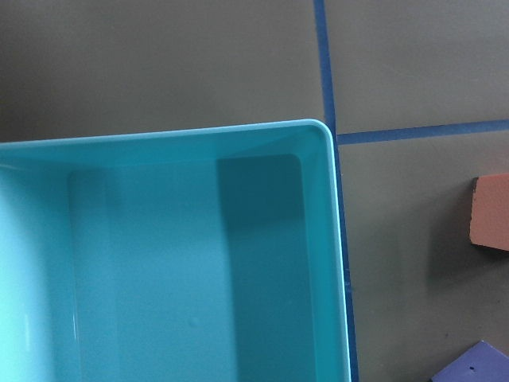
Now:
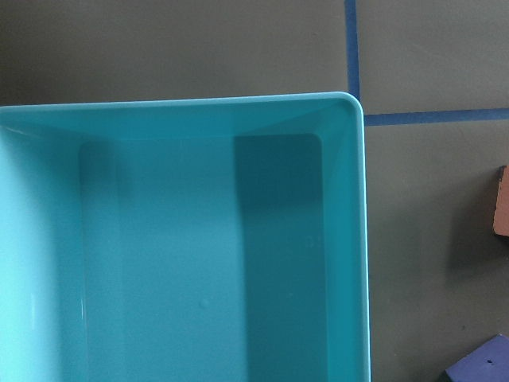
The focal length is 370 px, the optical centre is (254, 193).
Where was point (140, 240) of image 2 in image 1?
[130, 262]
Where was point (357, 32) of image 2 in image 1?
[330, 56]
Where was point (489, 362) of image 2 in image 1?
[471, 369]
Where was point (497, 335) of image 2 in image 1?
[479, 341]
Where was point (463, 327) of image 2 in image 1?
[446, 335]
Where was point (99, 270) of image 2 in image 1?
[91, 292]
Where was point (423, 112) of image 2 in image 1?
[397, 129]
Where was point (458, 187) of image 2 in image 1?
[434, 199]
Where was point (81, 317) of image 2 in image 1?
[74, 339]
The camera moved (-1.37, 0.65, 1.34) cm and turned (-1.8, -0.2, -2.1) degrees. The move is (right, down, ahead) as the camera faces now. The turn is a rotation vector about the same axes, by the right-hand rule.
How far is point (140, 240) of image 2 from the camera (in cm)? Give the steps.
In image 1: (130, 262)
Lens distortion: small
With the camera's turn undone = (130, 262) rotated by (1.8, 0.2, 2.1) degrees = (130, 245)
Parallax in x = 130 - 140 = -10 px
Pixels from centre = 130 - 254 = -124 px
Depth = (focal length * move right - pixels from centre * move ahead) / parallax = (370 * (-1.37) - (-124) * 1.34) / (-10) = (-506.9 - (-166.16)) / (-10) = -340.74 / (-10) = 34.1 cm
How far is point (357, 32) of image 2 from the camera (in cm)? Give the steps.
In image 1: (330, 56)
Lens distortion: small
With the camera's turn undone = (330, 56) rotated by (1.8, 0.2, 2.1) degrees = (338, 45)
Parallax in x = 338 - 357 = -19 px
Pixels from centre = 338 - 254 = 84 px
Depth = (focal length * move right - pixels from centre * move ahead) / parallax = (370 * (-1.37) - 84 * 1.34) / (-19) = (-506.9 - 112.56) / (-19) = -619.46 / (-19) = 32.6 cm
